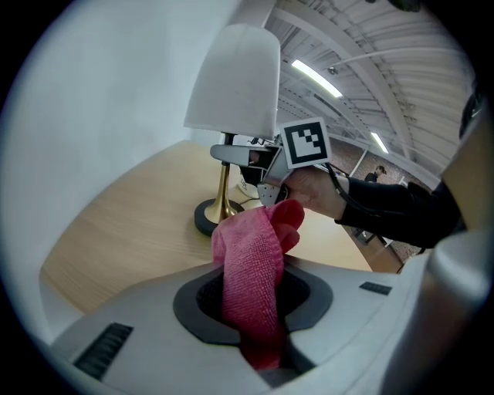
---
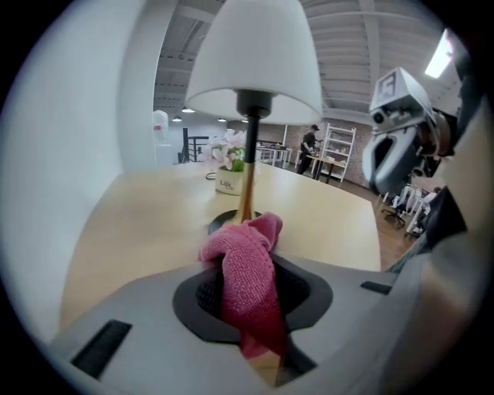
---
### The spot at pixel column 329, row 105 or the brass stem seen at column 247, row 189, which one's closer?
Should be the brass stem seen at column 247, row 189.

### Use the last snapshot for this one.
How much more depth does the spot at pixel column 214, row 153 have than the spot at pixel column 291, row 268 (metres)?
Estimated 0.216 m.

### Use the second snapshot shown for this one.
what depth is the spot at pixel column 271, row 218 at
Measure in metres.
About 0.117 m.

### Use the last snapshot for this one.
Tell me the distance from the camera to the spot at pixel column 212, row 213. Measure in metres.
That's 0.282 m.

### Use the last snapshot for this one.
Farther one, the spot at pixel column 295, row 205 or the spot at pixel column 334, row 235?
the spot at pixel column 295, row 205

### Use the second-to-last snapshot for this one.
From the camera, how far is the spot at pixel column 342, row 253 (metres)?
The depth is 0.352 m.

